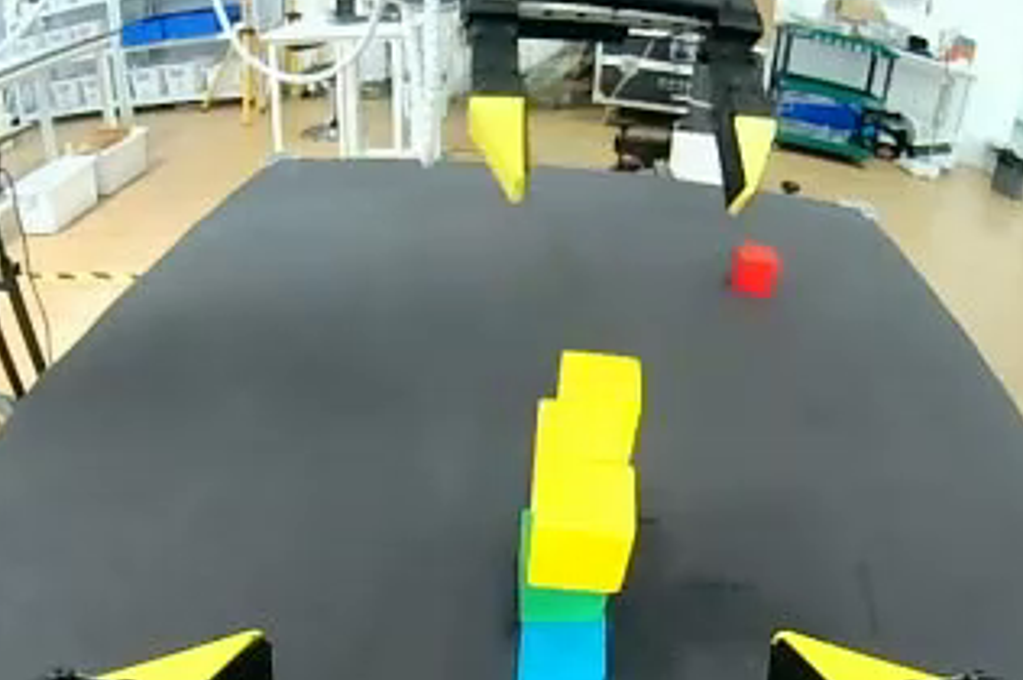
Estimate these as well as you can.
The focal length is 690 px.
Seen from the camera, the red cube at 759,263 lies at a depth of 49.3 cm.
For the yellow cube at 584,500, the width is 3.1 cm.
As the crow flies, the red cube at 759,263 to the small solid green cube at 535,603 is 35.5 cm.
